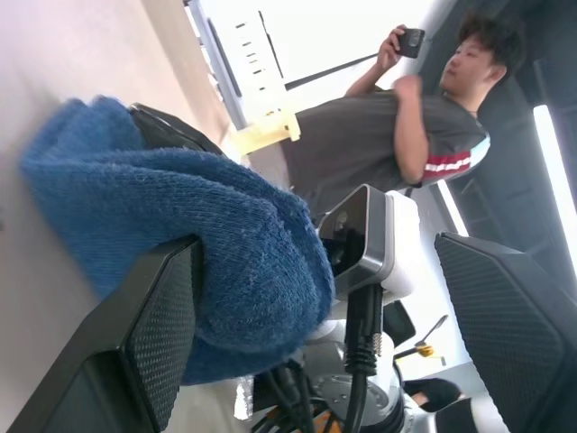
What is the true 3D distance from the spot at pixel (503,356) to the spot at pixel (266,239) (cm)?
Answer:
6.0 centimeters.
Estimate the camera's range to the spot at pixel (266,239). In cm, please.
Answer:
9.5 centimeters.
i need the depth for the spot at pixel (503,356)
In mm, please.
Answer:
71 millimeters.
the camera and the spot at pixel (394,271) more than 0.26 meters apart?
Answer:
No.
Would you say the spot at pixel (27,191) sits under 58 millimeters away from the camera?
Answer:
No.
